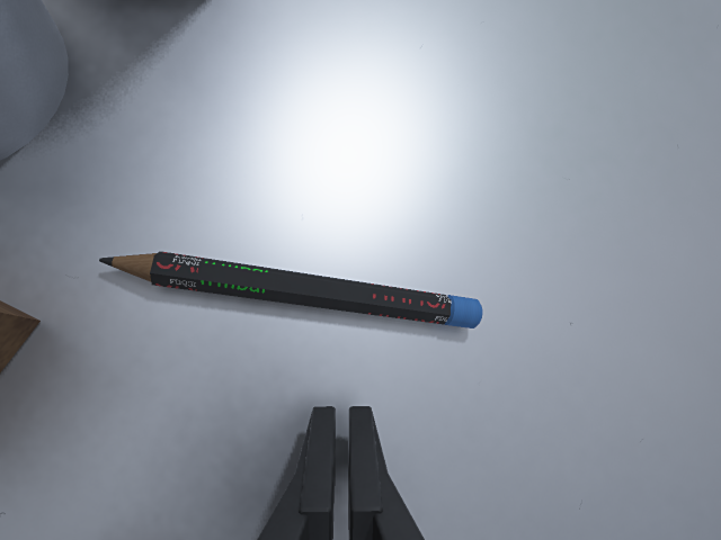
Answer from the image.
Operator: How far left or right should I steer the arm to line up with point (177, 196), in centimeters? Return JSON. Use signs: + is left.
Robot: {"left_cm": 5}
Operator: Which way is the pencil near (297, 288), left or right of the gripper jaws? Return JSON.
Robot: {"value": "left"}
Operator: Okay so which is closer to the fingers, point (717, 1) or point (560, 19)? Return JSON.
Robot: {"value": "point (560, 19)"}
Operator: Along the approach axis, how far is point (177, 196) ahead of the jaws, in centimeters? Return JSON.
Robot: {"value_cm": 3}
